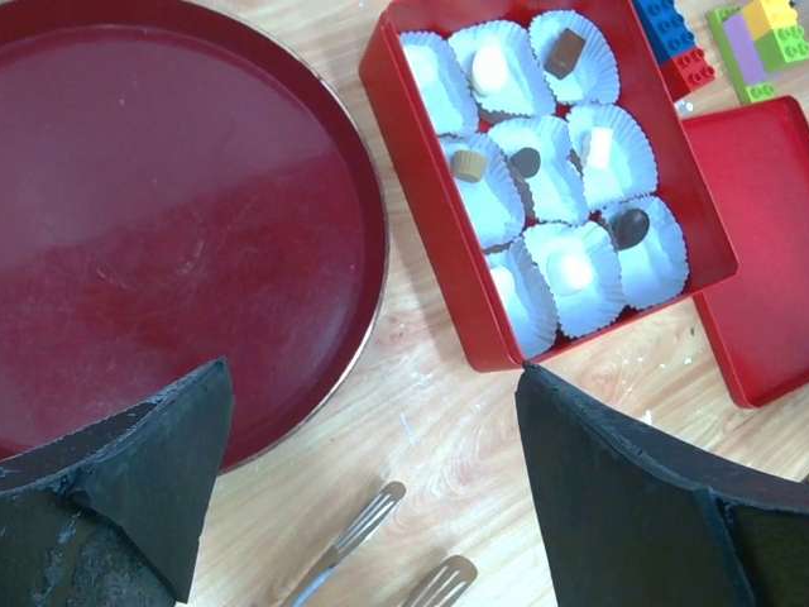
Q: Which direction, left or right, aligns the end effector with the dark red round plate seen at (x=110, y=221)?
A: left
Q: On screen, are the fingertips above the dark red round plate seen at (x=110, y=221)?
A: no
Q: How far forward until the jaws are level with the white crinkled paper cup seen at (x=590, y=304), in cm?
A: 16.9
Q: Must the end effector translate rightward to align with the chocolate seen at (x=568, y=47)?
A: yes
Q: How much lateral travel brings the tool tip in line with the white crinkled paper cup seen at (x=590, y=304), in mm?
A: right by 153
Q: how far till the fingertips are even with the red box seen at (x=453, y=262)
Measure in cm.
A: 16.8
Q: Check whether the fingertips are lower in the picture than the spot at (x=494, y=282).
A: yes
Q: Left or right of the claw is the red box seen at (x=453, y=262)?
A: right
